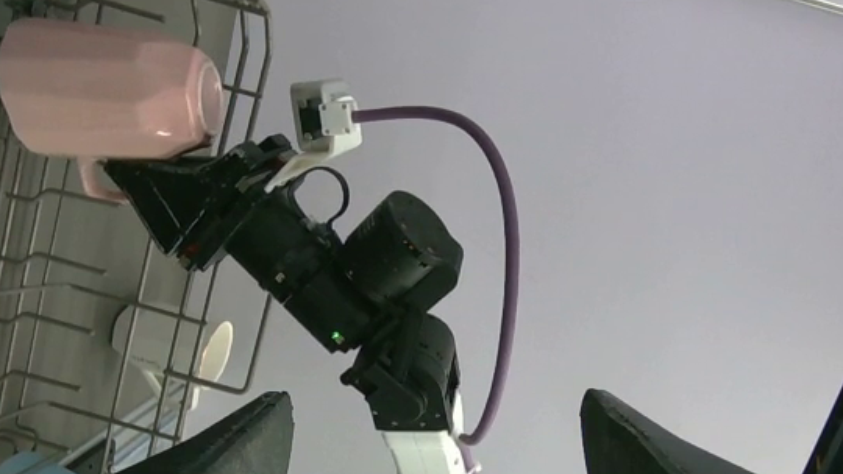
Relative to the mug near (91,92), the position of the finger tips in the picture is lower.
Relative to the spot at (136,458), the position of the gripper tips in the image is higher.
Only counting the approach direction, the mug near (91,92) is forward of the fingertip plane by 9.6 inches.
